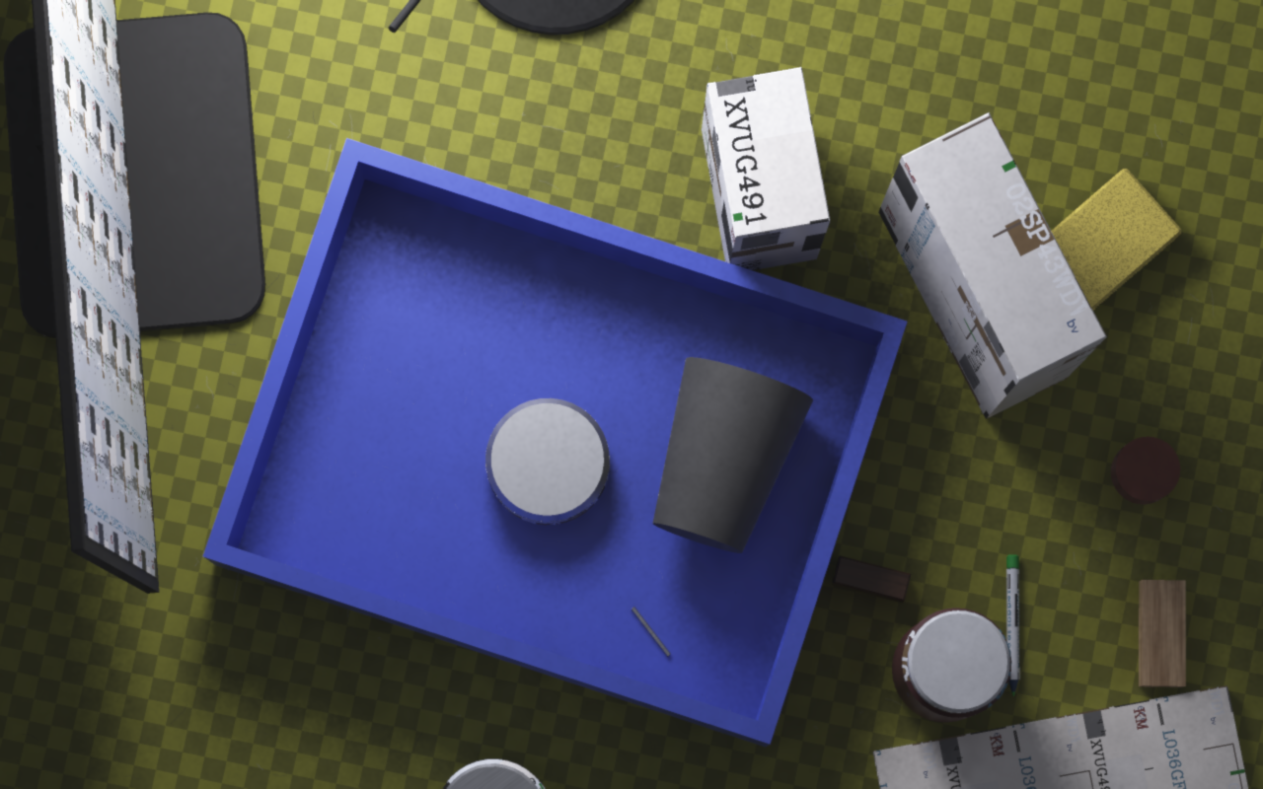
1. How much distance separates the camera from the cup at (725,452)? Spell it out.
Two hundred fifty-eight centimetres
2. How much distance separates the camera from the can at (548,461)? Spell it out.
Two hundred sixty-three centimetres
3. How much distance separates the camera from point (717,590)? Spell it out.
Two hundred sixty-six centimetres
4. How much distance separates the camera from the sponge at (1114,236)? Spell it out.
Two hundred sixty-six centimetres
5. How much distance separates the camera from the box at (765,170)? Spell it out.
Two hundred fifty-three centimetres
